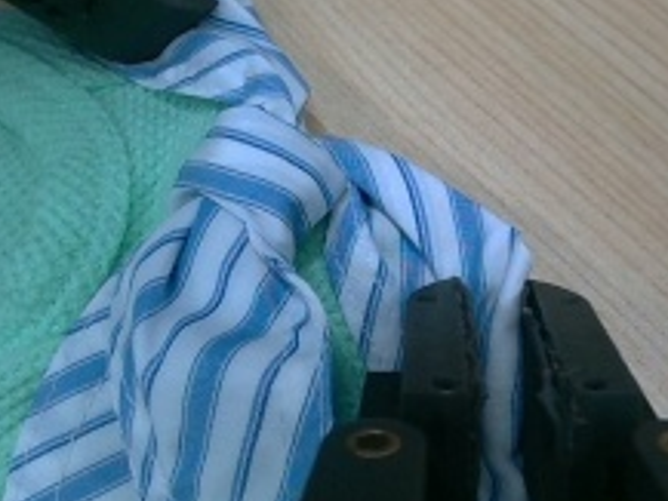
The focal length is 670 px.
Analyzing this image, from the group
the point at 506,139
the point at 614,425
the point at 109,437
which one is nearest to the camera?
the point at 614,425

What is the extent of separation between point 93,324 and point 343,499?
0.054 meters

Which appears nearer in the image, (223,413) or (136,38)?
(223,413)

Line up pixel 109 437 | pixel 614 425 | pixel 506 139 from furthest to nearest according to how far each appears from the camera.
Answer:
1. pixel 506 139
2. pixel 109 437
3. pixel 614 425

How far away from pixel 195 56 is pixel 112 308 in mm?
49

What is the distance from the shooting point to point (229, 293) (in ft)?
0.295

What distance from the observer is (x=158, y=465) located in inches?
3.33

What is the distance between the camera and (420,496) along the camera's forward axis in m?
0.059

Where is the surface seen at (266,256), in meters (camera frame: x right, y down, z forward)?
(-0.009, 0.001, 0.091)

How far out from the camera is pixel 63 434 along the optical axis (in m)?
0.093

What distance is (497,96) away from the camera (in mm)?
129

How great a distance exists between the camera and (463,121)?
0.129m

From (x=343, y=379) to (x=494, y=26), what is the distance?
0.271 ft

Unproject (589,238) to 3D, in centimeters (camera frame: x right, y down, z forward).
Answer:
(4.6, -0.2, 11.5)

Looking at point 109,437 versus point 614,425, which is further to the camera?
point 109,437

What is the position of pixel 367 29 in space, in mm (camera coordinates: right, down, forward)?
(8, -45, 141)

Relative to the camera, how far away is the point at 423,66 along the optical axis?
0.135 m

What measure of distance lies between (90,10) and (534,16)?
8.3 centimetres

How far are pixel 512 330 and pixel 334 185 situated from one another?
3.3 centimetres

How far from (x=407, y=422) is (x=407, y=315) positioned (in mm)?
18

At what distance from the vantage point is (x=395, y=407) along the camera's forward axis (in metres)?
0.078

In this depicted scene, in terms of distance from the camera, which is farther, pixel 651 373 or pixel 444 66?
pixel 444 66

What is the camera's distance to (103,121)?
0.136 meters
